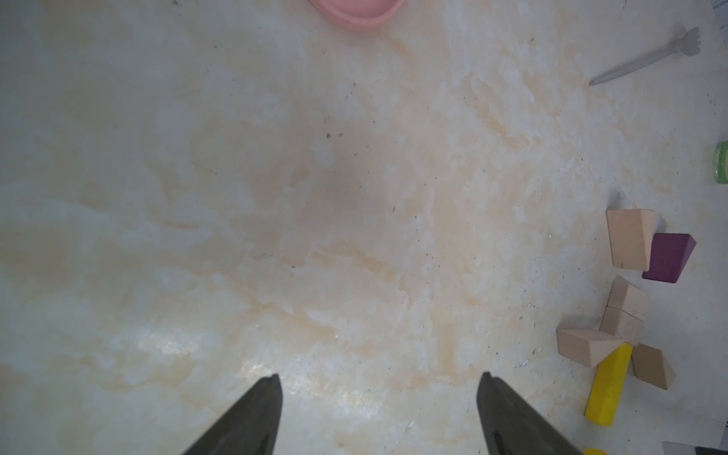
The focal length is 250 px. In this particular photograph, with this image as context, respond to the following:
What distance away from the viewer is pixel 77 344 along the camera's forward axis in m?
0.11

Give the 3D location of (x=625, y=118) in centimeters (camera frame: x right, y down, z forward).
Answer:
(27.1, -11.4, 26.8)

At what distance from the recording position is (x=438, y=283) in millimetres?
188

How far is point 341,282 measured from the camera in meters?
0.16

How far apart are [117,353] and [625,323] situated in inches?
16.84

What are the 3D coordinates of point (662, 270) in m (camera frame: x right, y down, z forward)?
(0.343, 0.039, 0.295)

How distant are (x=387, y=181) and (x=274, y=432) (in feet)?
0.43

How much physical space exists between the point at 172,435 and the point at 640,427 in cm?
53.3

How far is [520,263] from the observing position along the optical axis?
0.726 ft

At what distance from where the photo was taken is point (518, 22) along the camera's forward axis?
0.20m

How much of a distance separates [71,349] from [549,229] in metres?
0.32

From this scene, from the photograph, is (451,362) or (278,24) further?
(451,362)

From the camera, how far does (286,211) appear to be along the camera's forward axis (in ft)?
0.47

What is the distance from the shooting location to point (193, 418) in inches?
5.19

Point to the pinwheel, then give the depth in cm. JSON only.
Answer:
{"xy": [624, 319], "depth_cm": 27.3}

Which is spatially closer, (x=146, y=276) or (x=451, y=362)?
(x=146, y=276)

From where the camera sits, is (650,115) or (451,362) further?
(650,115)

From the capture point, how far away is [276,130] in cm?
13.7
